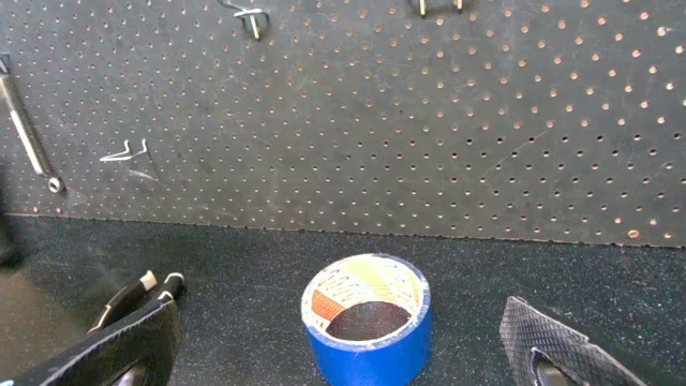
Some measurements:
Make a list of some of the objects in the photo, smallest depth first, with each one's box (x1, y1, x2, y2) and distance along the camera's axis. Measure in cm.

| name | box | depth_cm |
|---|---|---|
| blue tape roll | [302, 254, 431, 386] | 21.2 |
| black pegboard | [0, 0, 686, 246] | 28.6 |
| metal wrench | [0, 58, 64, 193] | 52.1 |

